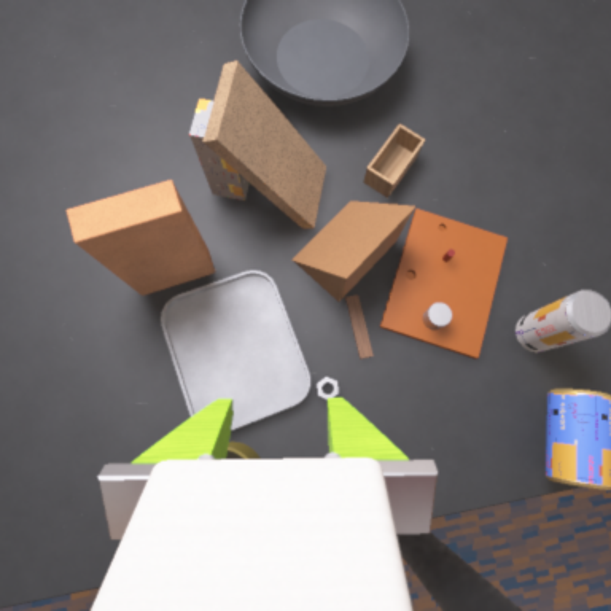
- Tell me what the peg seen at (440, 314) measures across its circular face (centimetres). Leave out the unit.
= 3.0
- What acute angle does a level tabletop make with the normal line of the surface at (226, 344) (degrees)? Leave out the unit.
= 90
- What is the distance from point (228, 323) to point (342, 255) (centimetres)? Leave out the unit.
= 18.0
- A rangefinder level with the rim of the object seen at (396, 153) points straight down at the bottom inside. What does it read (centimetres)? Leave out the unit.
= 3.8
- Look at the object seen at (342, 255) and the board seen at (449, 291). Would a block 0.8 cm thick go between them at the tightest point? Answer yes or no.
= yes
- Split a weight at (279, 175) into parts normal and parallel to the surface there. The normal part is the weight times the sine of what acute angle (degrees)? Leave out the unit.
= 31
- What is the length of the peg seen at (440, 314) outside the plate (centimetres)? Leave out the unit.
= 3.2
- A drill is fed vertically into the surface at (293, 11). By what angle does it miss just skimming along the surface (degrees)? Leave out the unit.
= 52
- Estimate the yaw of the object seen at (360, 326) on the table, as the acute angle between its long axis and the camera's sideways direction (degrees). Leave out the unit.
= 78
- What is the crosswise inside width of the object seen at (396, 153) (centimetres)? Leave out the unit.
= 3.6
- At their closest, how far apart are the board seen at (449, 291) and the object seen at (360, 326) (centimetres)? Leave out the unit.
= 1.9
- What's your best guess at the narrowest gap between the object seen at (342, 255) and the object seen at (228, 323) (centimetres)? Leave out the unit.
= 4.1
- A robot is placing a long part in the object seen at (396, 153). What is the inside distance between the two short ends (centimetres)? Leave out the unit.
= 7.9
